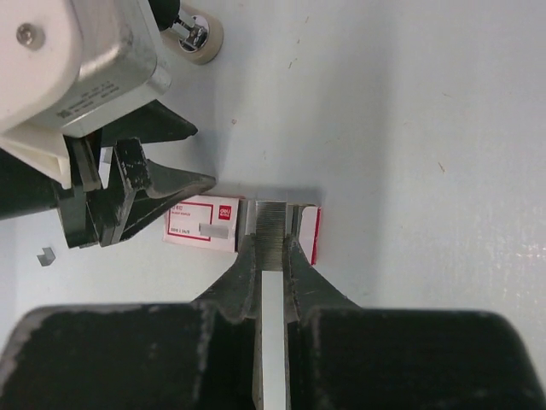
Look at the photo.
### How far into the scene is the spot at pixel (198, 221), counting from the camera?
9.8 inches

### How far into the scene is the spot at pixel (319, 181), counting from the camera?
8.7 inches

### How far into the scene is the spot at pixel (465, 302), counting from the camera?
7.2 inches

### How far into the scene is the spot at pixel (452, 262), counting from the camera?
7.4 inches

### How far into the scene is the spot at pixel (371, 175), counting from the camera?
8.2 inches

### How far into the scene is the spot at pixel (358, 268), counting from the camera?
8.3 inches

